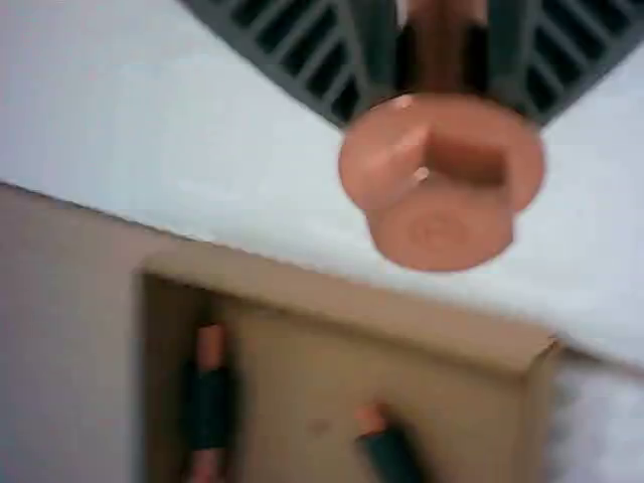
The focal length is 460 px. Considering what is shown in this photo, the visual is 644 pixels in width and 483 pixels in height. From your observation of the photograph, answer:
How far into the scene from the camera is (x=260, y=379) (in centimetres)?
30.4

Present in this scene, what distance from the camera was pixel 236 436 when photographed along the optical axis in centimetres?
29.8

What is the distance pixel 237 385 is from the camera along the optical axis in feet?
0.99

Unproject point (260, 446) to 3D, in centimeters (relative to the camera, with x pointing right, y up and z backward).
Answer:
(-3.3, -13.8, -30.1)

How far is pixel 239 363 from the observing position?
11.90 inches

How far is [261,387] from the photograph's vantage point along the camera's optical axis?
30.3 centimetres

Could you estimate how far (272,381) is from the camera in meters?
0.30

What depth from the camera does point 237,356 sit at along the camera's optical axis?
302mm

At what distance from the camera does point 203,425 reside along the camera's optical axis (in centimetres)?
28.6
